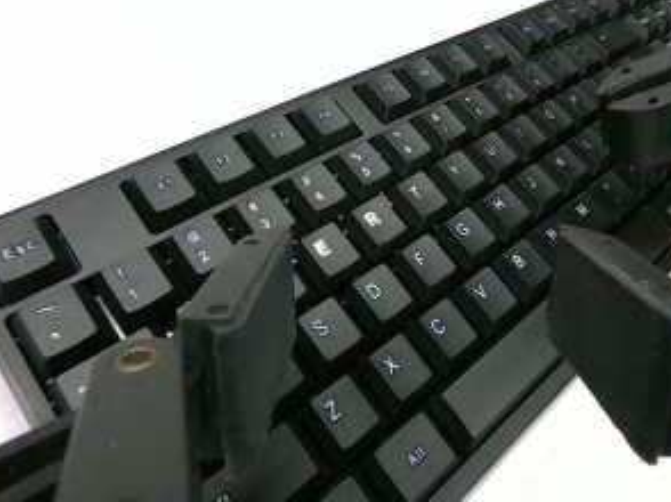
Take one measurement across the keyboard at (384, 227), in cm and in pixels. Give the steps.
Real size ≈ 13.4 cm
Edge pixels: (329, 85), (481, 474)
Size in pixels = sqrt((481 - 329)^2 + (474 - 85)^2) = 418 px
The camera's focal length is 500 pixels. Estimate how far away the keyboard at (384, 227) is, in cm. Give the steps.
Depth = focal length * real size / size in pixels = 500 * 13.4 / 418 = 16.0 cm
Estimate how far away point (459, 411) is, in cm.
13.2
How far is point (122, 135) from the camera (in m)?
0.169
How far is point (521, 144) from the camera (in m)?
0.187
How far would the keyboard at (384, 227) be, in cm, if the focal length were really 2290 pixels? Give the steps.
Depth = focal length * real size / size in pixels = 2290 * 13.4 / 418 = 73.4 cm
